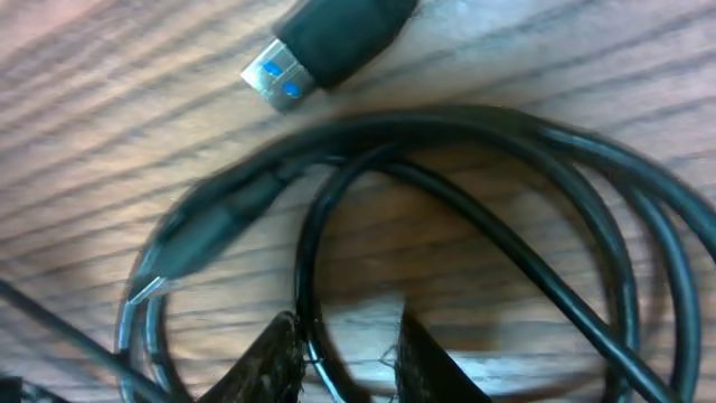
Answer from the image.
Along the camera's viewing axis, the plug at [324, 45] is 8 cm out.
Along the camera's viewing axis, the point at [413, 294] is 10 cm out.
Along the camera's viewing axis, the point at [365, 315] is 10 cm out.
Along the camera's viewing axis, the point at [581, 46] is 8 cm out.
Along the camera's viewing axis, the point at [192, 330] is 11 cm out.
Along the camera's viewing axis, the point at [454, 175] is 9 cm out.
